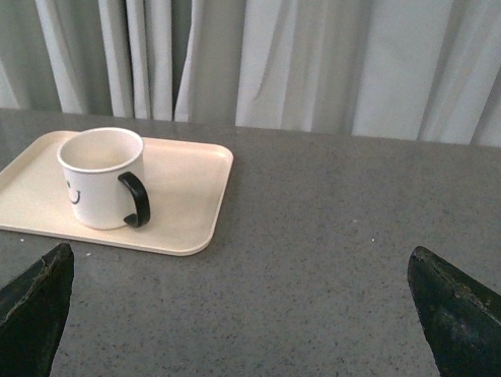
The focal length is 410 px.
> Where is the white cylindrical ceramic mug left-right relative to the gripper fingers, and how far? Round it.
It comes to 11 cm left.
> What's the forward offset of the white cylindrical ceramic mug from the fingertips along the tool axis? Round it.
The white cylindrical ceramic mug: 29 cm.
